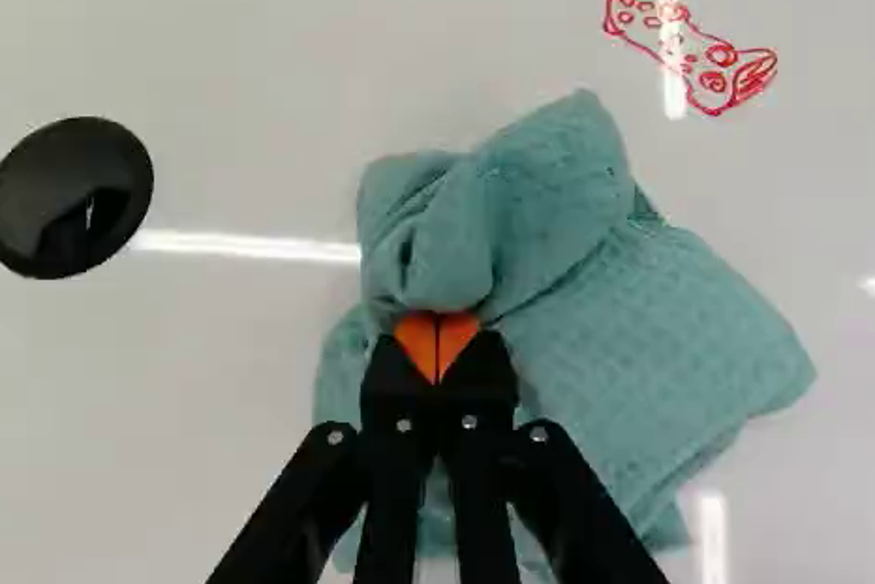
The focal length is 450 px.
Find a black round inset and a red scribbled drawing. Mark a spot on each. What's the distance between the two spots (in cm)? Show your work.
Black round inset: pixel (68, 194), depth ≈ 23.0 cm
Red scribbled drawing: pixel (723, 76), depth ≈ 24.4 cm
Offset in the image plane ≈ 35.6 cm
Depth offset = 24.4 − 23.0 = 1.4 cm
Distance = √(offset in the image plane² + depth offset²) = √(35.6² + 1.4²) = 35.6 cm
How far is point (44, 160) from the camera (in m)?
0.24
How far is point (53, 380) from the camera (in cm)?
20.7
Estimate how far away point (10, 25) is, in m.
0.26
